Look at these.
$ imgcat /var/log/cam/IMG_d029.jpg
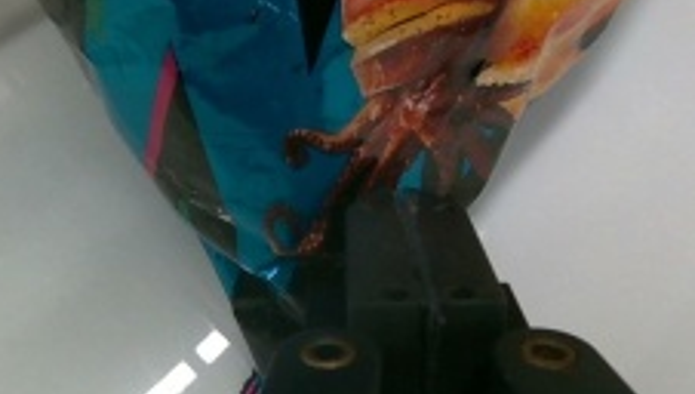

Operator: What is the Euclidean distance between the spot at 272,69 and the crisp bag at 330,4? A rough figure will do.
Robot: about 1 centimetre
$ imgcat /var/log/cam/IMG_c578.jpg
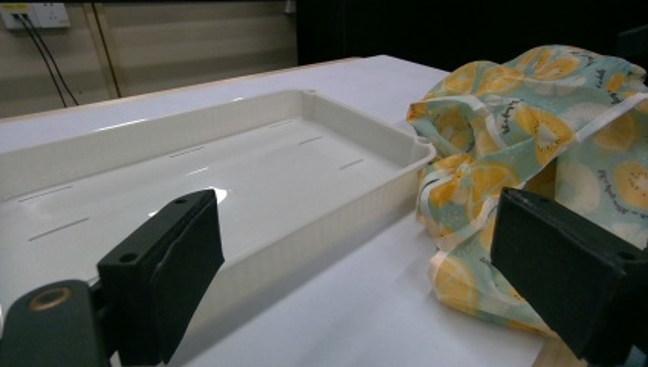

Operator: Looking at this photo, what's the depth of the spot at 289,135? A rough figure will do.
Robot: about 38 centimetres
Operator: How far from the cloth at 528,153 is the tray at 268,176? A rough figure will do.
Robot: about 21 centimetres
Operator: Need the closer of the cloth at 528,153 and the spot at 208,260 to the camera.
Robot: the spot at 208,260
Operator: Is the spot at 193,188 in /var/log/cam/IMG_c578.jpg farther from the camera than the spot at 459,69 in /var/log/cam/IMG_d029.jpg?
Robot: yes
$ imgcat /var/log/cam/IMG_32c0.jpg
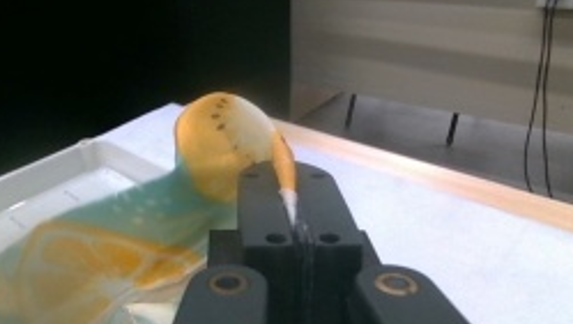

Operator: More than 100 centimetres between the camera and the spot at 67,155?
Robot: no
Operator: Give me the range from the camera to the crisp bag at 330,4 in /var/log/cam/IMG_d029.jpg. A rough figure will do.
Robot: about 8 centimetres
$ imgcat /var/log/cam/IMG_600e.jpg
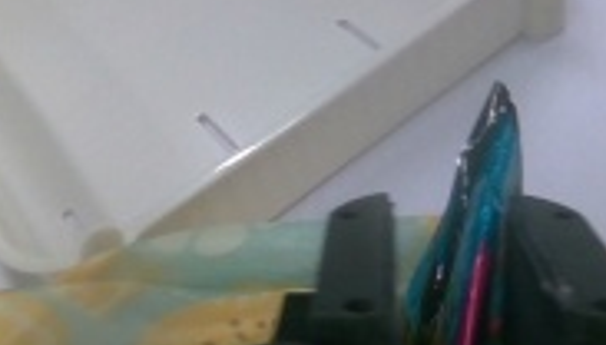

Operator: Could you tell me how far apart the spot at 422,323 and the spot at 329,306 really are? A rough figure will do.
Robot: about 3 centimetres
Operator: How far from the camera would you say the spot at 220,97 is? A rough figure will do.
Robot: about 27 centimetres
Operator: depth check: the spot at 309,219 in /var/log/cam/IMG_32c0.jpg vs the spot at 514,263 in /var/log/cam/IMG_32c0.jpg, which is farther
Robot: the spot at 514,263 in /var/log/cam/IMG_32c0.jpg
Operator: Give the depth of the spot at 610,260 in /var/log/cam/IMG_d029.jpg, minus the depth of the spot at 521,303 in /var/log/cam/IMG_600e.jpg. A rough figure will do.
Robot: 6 centimetres
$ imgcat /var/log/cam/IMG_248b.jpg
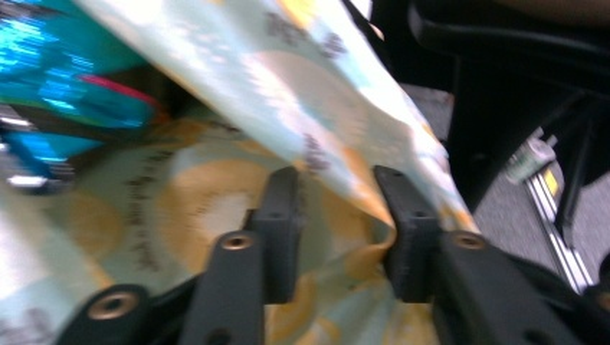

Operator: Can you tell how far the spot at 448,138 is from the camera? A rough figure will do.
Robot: about 31 centimetres
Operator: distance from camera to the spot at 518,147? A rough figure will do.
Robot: about 31 centimetres
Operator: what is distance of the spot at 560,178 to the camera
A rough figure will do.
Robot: about 113 centimetres
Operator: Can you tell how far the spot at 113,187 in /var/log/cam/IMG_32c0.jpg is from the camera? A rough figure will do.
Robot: about 54 centimetres
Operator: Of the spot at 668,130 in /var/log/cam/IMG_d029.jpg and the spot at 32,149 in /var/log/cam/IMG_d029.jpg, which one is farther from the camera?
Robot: the spot at 668,130 in /var/log/cam/IMG_d029.jpg
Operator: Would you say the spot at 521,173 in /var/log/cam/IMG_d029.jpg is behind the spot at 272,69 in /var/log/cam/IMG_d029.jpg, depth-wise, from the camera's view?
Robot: yes
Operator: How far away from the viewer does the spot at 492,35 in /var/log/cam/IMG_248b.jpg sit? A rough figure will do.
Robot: about 21 centimetres
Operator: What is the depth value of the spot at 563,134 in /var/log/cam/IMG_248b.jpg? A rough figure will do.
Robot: about 108 centimetres
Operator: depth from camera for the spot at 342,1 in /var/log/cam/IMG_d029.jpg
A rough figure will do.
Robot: about 8 centimetres
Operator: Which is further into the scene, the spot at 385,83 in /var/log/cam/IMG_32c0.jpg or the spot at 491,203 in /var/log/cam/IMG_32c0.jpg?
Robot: the spot at 385,83 in /var/log/cam/IMG_32c0.jpg
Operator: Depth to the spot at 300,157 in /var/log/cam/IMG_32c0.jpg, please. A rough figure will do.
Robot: about 59 centimetres
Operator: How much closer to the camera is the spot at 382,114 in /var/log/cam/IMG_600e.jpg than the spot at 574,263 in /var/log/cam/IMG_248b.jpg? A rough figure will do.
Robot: 79 centimetres
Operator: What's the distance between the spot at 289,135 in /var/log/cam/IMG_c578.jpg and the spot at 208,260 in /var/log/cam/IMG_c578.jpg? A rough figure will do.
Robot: about 30 centimetres
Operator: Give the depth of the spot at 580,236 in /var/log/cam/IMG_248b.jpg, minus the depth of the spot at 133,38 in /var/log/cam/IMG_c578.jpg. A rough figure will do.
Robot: -25 centimetres
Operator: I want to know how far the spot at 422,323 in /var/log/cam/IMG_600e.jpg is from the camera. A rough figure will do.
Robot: about 10 centimetres
